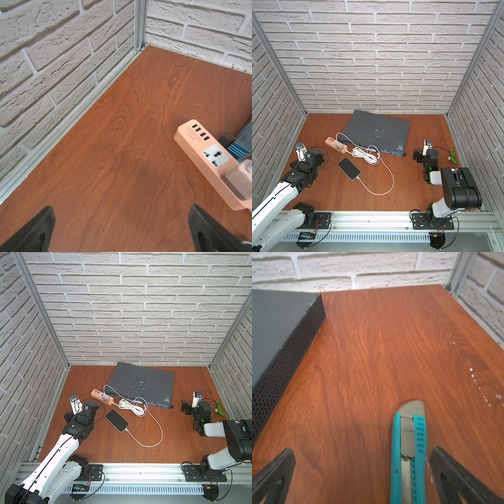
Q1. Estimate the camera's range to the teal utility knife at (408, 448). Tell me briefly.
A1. That's 14.2 cm.

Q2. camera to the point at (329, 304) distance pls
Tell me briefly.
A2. It's 33.1 cm away.

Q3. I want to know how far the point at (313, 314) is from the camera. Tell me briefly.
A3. Roughly 24.4 cm.

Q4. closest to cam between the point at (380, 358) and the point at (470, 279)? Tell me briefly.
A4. The point at (380, 358), I think.

